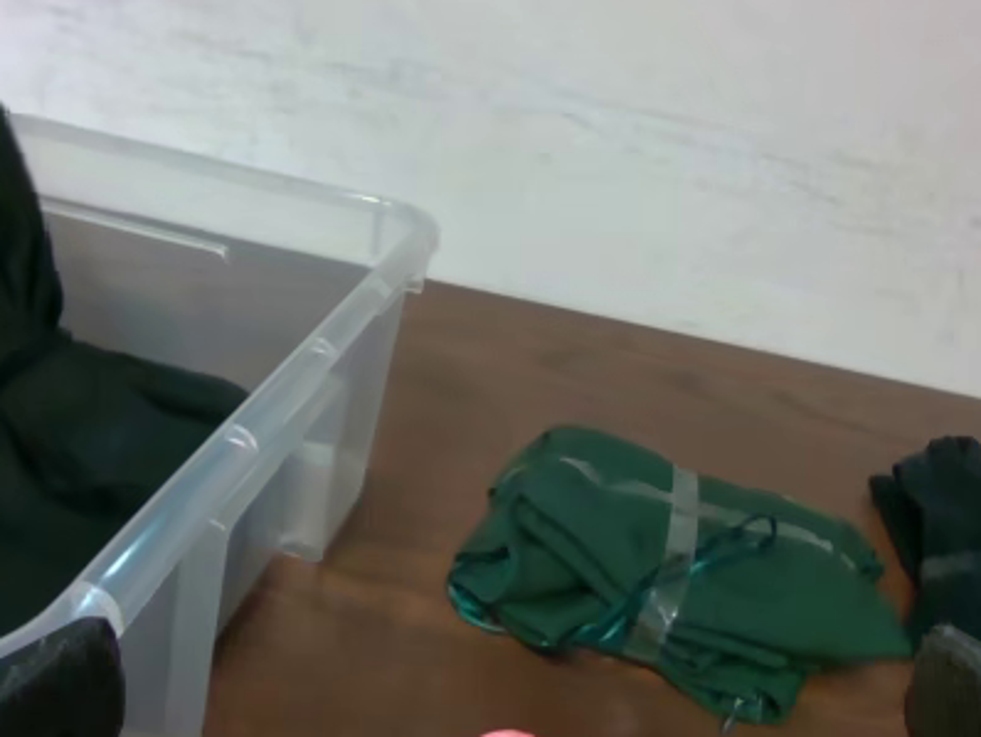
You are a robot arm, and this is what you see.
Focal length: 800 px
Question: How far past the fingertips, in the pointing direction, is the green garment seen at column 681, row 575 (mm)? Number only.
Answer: 184

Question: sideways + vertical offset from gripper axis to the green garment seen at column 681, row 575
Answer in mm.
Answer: 65 right; 123 down

